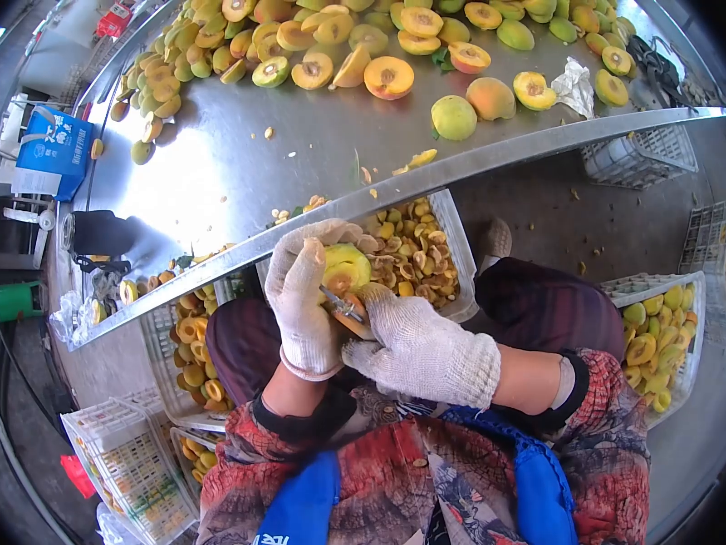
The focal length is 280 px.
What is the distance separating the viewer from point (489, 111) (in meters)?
0.276

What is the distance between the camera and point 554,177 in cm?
61.8

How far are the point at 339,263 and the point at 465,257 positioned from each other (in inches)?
10.50

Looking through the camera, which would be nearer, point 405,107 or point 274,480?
point 274,480

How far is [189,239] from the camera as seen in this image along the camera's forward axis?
1.257 feet

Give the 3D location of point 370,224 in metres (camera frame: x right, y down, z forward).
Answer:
(0.015, -0.097, 0.552)

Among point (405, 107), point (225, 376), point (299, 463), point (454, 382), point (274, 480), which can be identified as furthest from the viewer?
point (225, 376)

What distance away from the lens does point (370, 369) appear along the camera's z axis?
0.650ft

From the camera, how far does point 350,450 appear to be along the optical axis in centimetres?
22.4

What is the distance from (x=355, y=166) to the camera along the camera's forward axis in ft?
1.064

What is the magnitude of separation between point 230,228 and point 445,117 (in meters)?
0.321

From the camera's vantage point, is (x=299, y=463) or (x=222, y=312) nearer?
(x=299, y=463)

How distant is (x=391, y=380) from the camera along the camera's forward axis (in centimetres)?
18.7

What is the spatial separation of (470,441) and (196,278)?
37.1 cm

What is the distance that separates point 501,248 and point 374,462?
1.834ft

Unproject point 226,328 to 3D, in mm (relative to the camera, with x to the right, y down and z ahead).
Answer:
(-210, 87, 386)

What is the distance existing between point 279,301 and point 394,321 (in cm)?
8.5

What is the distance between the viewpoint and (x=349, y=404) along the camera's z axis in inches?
11.13

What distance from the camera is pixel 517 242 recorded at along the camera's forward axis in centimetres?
64.1

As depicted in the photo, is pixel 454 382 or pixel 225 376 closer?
pixel 454 382

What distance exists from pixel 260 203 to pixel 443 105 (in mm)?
268

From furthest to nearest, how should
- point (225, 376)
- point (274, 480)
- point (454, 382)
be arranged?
point (225, 376) > point (274, 480) > point (454, 382)

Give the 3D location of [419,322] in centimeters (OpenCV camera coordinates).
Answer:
(4.0, 3.5, 19.1)
